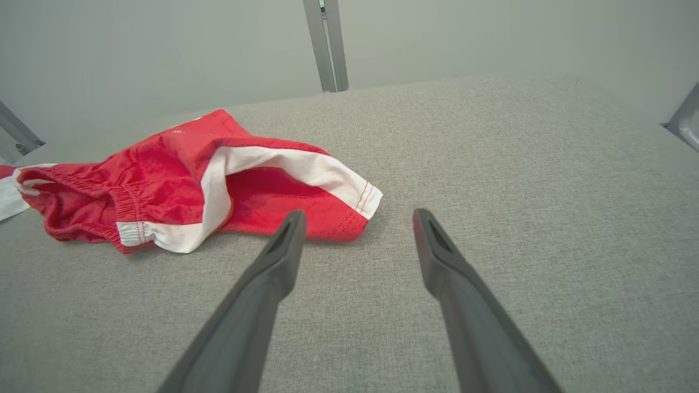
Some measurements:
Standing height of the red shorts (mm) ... 85
